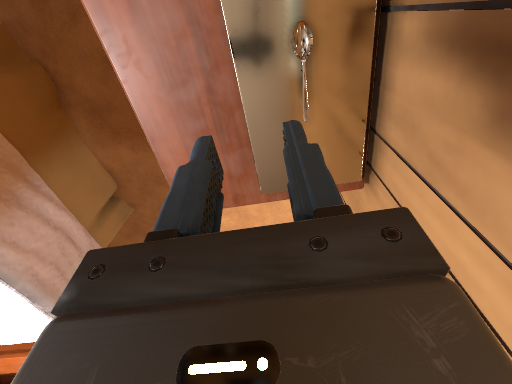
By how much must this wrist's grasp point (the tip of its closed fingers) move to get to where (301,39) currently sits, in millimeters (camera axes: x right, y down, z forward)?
(66, -183, 184)

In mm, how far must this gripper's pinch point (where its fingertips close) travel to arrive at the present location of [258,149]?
289

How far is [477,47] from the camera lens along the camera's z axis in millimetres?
206

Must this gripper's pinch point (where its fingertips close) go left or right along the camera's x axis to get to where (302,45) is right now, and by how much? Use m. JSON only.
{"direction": "right", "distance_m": 0.068}

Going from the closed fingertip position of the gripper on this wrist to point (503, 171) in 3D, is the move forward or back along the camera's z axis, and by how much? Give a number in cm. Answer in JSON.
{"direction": "forward", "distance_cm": 4.8}

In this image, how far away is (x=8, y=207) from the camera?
0.670 metres

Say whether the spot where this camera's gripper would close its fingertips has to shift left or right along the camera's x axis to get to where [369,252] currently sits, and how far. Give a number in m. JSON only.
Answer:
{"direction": "right", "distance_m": 0.030}

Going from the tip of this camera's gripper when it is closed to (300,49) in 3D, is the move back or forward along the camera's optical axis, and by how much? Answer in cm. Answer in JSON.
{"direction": "forward", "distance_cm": 19.0}

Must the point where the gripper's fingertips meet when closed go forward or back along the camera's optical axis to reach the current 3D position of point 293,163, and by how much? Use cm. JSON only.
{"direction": "back", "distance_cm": 4.4}

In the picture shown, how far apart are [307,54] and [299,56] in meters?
0.011

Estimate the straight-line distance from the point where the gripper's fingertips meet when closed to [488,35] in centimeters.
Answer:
21.7

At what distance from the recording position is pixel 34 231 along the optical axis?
73.6cm

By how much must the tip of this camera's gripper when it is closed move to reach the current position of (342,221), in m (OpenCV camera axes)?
(0.026, 0.035, -0.086)

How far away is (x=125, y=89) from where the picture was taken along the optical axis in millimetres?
387

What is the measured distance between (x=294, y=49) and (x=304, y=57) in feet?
0.058

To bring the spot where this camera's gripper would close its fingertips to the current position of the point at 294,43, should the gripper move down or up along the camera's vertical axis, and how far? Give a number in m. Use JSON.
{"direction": "up", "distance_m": 0.178}

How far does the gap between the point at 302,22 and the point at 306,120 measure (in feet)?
0.442

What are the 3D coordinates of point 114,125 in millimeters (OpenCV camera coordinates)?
(-605, -285, 1042)

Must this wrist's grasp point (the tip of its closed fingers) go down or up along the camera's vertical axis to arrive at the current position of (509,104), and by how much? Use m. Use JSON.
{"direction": "up", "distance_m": 0.040}

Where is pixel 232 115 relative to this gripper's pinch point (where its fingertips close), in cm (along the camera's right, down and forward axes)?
(-3.7, -10.2, 26.0)
